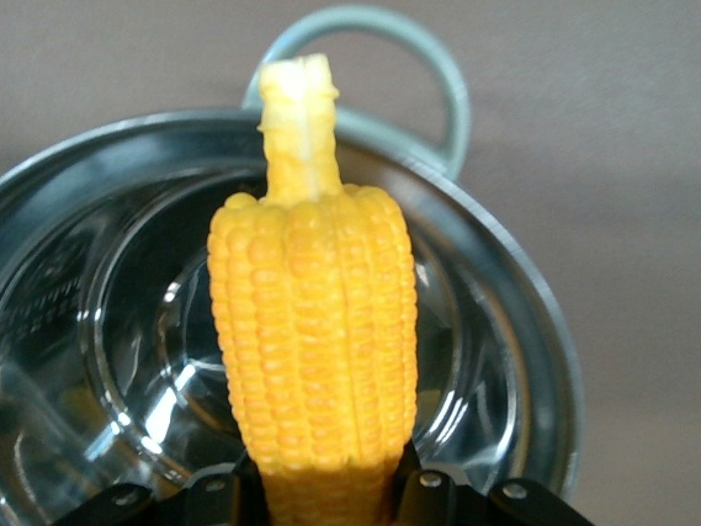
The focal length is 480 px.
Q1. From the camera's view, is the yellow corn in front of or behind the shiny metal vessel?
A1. Front

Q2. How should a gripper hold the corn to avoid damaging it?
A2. Grip it firmly but gently so it doesn't slip or get crushed.

Q3. Please tell me the depth of the spot at (33,393) as seen from the camera.
A3. 20.8 centimetres

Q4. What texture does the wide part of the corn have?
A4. It is bumpy, with rounded kernels lined up in lengthwise rows.

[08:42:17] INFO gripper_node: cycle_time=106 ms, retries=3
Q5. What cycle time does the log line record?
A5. 106 ms

